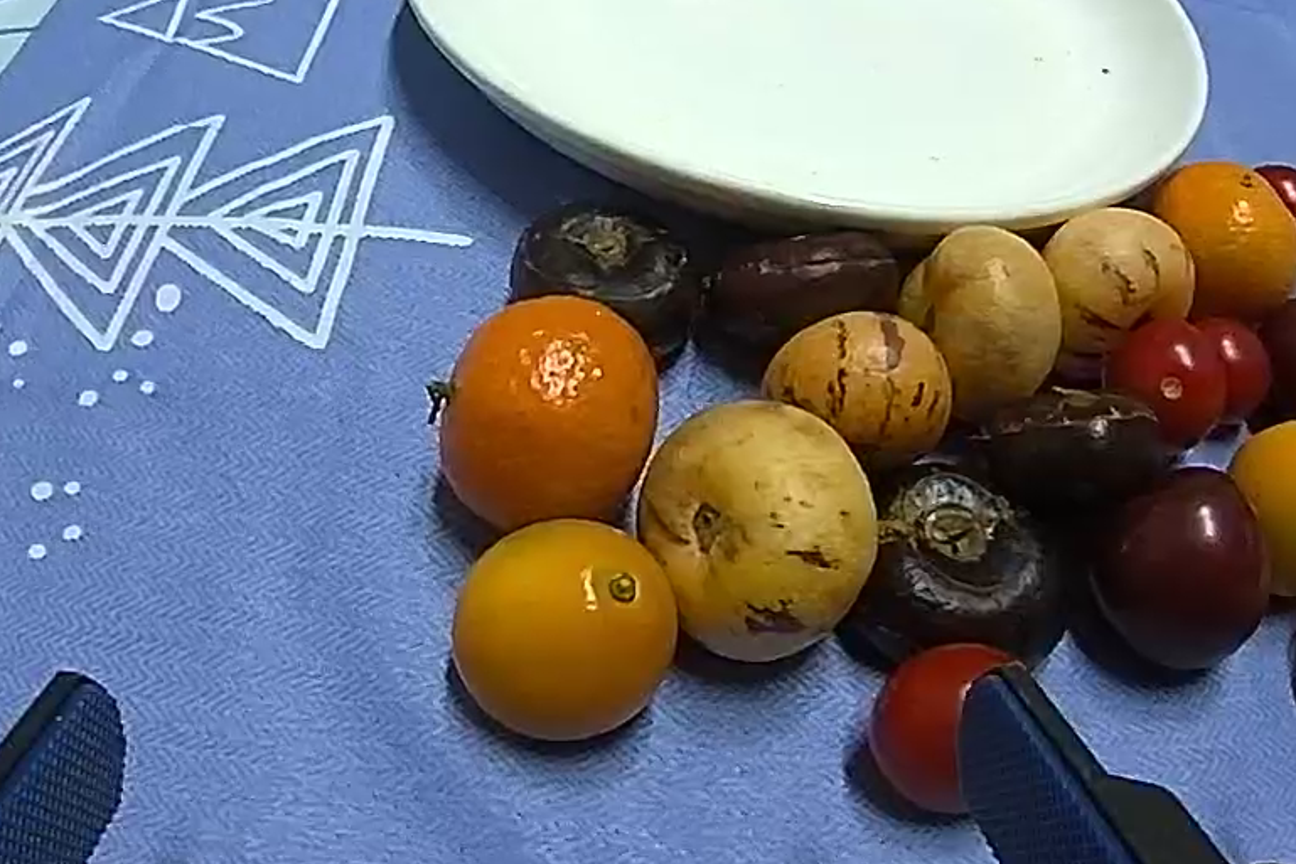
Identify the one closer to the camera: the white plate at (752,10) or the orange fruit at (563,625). The orange fruit
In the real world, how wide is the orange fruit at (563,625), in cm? Roughly 3.7 cm
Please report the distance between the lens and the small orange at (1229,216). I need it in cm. Roughly 22.1 cm
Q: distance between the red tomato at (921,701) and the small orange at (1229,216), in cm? Roughly 16.1 cm
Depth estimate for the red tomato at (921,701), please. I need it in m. Roughly 0.158 m
